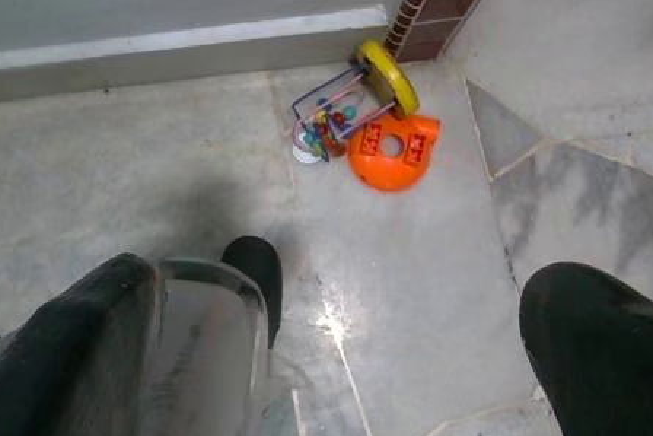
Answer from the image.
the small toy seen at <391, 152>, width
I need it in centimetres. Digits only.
8.8

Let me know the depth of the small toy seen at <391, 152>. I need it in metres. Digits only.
0.636

